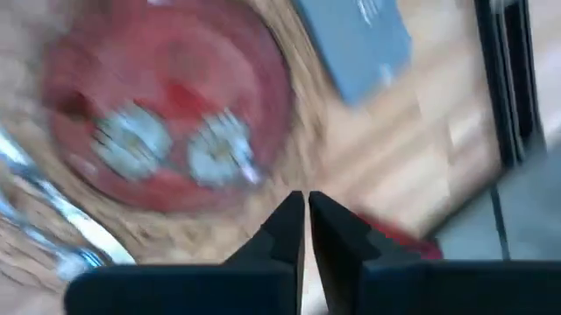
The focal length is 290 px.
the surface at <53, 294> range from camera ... 29 cm.
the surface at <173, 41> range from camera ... 24 cm.
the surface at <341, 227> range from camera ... 7 cm.
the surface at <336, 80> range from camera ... 32 cm.
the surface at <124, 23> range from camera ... 23 cm.
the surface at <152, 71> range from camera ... 25 cm.
